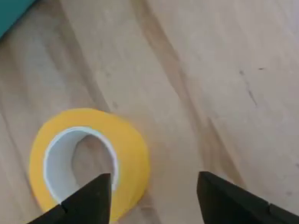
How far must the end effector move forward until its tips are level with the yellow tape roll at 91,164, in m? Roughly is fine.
0.04 m
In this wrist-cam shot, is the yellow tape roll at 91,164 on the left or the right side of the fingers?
left
